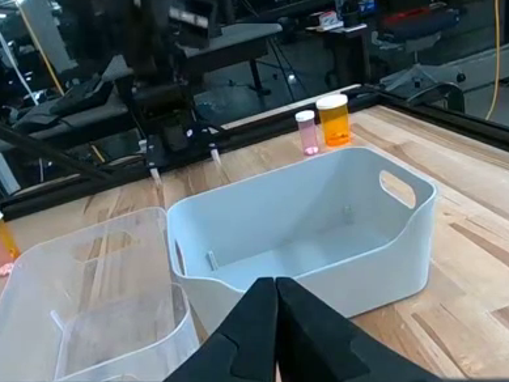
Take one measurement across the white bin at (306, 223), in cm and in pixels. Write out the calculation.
Physical size ≈ 17.8 cm
Edge pixels: (181, 285), (433, 204)
Apparent size = sqrt((433 - 181)^2 + (285 - 204)^2) = 265 px
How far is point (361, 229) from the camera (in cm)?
41.5
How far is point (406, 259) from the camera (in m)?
0.303
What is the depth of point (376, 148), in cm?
59.4
